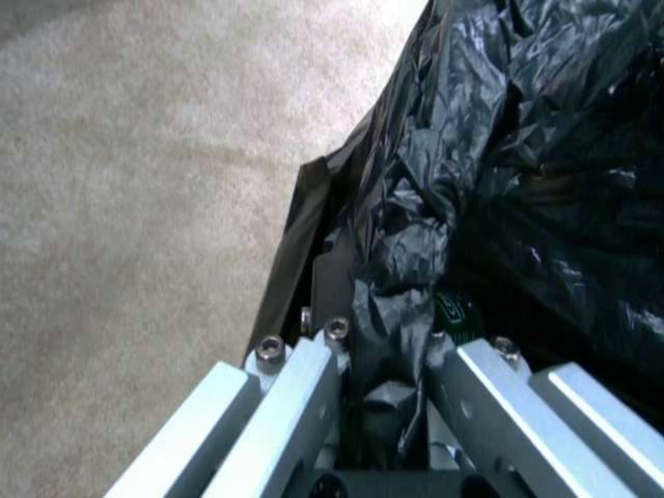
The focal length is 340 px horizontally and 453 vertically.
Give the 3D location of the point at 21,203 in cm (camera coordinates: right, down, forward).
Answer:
(-37.4, -4.0, 40.4)

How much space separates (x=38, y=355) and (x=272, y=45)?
1.779 ft

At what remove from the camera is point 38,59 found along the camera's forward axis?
480mm

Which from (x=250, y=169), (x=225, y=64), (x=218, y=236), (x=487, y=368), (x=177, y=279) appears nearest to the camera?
(x=487, y=368)

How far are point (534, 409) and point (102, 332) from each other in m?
0.449

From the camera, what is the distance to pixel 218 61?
609 millimetres

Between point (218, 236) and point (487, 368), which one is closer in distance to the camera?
point (487, 368)

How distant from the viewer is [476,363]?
0.085 metres

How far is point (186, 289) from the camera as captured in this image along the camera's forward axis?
447 millimetres

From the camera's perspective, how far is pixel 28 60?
474 millimetres

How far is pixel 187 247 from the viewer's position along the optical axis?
465 mm

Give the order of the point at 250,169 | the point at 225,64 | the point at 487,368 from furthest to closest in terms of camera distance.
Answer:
the point at 225,64
the point at 250,169
the point at 487,368

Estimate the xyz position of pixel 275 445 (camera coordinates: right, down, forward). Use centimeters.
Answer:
(-1.1, 2.9, 6.5)

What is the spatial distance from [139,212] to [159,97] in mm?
163

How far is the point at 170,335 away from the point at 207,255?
0.311ft

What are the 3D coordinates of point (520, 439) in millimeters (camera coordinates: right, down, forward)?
(39, 30, 70)

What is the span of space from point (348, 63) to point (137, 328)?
0.581 meters

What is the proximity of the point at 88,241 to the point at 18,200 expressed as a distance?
8.4 centimetres

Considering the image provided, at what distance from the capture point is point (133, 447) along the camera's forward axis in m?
0.366

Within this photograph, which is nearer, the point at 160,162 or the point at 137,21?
the point at 160,162

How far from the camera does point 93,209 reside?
1.421ft

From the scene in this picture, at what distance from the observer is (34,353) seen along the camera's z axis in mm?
360

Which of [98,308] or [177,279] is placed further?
[177,279]
